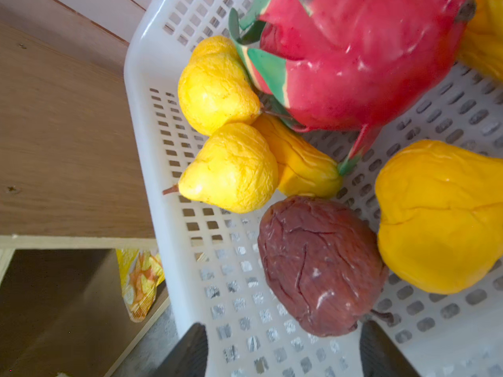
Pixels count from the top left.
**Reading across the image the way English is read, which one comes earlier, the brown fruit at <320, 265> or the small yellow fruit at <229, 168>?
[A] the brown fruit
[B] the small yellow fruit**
[B]

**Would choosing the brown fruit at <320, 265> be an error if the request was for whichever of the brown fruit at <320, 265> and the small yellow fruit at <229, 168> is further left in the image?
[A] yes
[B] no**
[A]

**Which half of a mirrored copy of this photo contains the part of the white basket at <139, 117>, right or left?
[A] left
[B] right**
[B]

